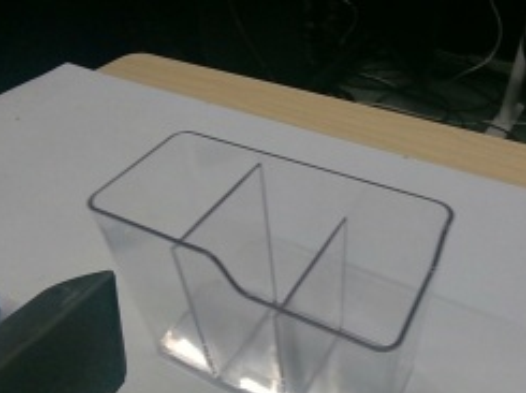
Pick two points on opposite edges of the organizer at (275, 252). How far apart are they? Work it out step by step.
True size ≈ 11.1 cm
Edge pixels: (222, 385), (286, 159)
Size in pixels = √((286 - 222)² + (385 - 159)²) = 235 px
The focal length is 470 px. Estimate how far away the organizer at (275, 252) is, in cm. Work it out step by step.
Depth = focal length · true size / size in pixels = 470 · 11.1 / 235 = 22.2 cm
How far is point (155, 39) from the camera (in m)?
1.31
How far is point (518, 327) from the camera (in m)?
0.25
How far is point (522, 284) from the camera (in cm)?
27.5
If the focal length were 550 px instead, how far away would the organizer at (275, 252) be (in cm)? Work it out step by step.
Depth = focal length · true size / size in pixels = 550 · 11.1 / 235 = 26.0 cm
